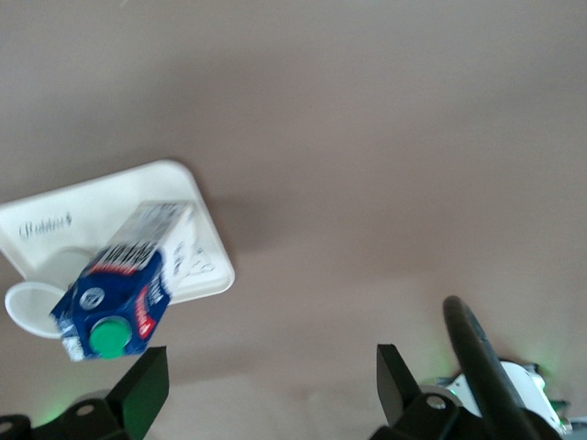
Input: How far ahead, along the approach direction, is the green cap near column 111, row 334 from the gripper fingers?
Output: 15.0 centimetres
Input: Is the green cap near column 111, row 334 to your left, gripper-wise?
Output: yes
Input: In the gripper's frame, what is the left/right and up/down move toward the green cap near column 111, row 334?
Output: left: 15.4 centimetres; down: 6.0 centimetres
